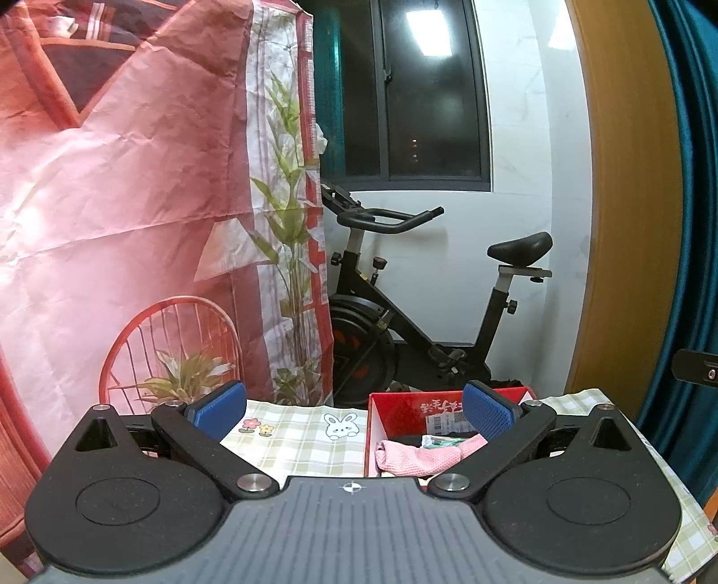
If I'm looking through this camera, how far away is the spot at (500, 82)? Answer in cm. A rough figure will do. 113
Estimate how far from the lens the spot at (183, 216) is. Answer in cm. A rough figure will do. 60
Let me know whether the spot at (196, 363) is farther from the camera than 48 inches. No.
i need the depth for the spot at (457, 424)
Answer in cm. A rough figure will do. 59
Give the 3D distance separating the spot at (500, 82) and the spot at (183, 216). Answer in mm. 1381
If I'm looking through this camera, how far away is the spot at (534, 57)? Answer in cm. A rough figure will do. 102
